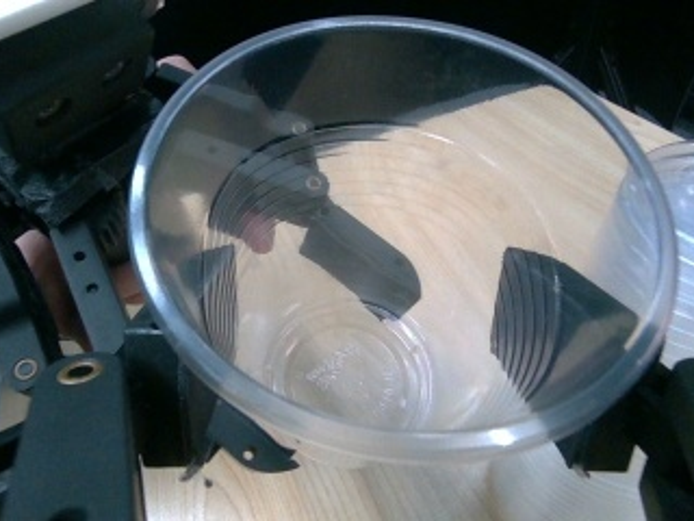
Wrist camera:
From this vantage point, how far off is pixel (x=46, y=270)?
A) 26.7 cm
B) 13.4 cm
B)

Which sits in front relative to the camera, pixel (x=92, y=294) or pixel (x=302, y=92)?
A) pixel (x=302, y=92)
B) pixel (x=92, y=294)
A)

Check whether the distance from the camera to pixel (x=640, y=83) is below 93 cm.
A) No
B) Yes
A)

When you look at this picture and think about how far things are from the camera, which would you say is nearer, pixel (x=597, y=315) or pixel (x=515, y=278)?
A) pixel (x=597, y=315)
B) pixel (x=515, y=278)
A)

